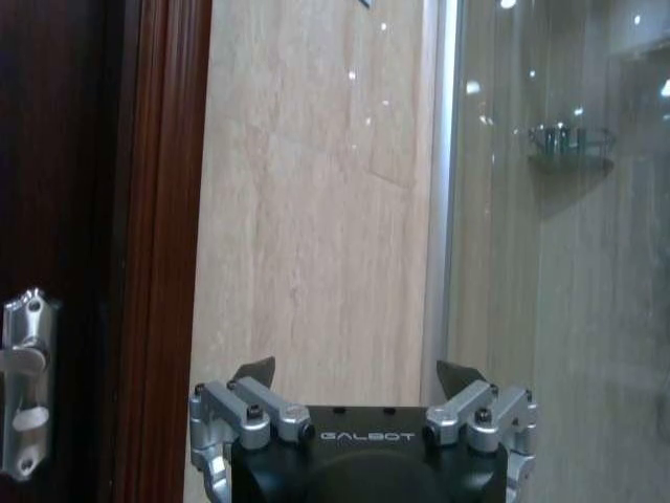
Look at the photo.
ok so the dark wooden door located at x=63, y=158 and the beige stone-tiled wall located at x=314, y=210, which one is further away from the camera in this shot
The beige stone-tiled wall.
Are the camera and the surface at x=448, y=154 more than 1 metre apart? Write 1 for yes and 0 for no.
0
